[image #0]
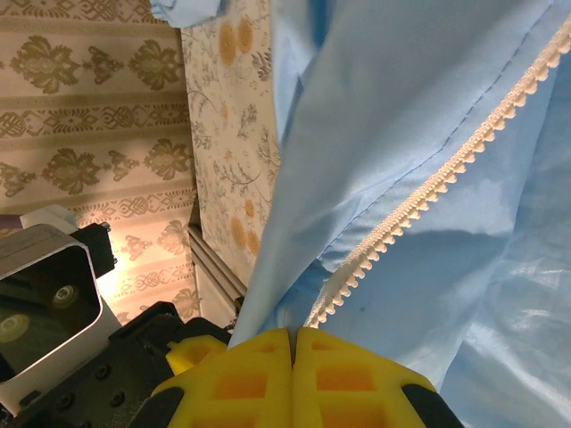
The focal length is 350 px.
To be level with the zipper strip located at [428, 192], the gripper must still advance 1 inch.
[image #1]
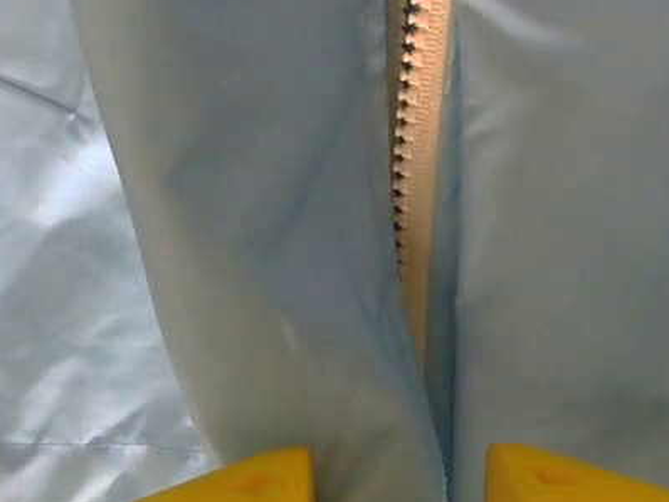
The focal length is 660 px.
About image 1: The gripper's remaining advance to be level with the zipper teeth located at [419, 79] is 2 inches.
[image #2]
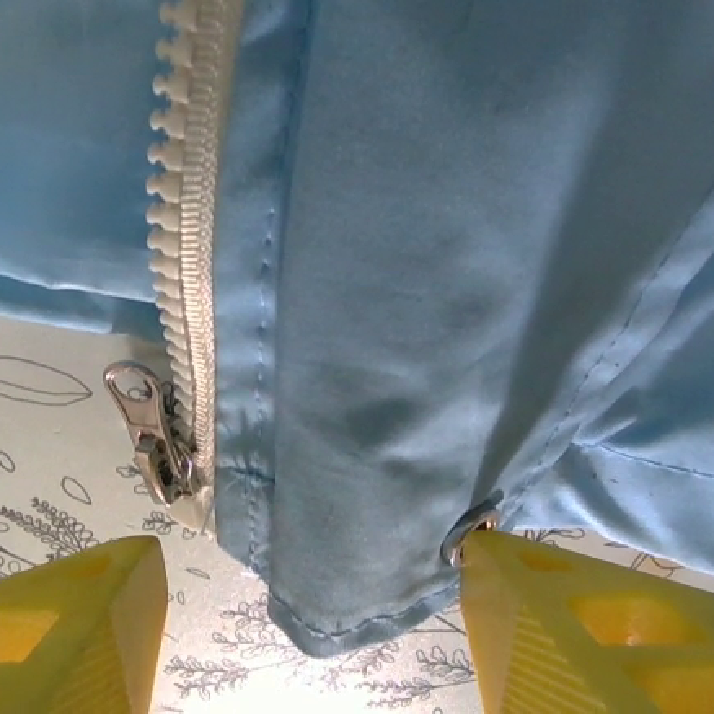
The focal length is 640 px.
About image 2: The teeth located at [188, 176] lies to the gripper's left.
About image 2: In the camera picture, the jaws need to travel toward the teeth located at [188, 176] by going up.
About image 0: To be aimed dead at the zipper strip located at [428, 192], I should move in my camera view up.
